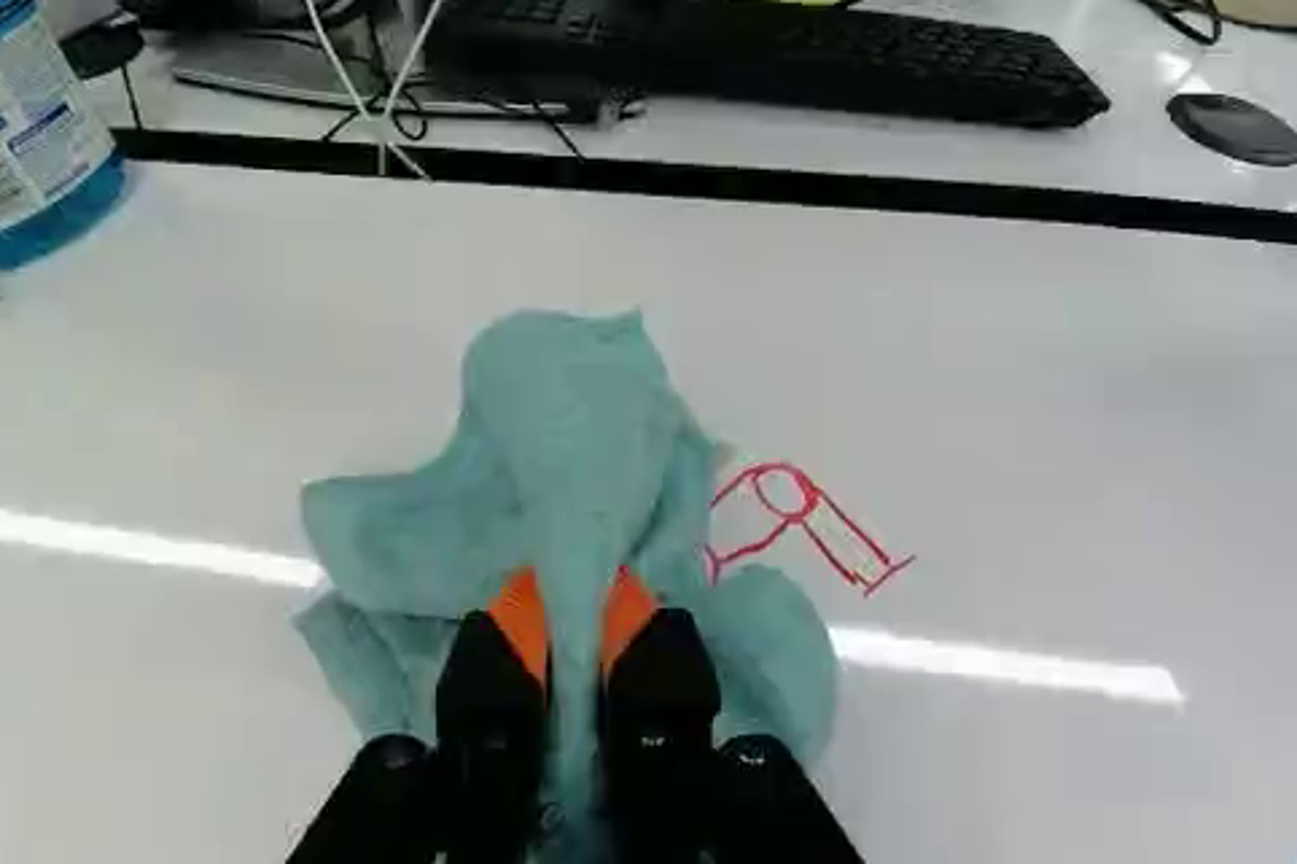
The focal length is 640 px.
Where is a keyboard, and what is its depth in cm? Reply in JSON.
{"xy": [523, 33], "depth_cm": 41.6}
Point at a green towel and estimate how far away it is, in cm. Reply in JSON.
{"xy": [577, 469], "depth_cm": 18.2}
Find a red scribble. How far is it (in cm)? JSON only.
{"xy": [808, 491], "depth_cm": 27.4}
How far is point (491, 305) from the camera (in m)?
0.33
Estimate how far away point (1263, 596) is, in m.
0.25
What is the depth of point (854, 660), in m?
0.23
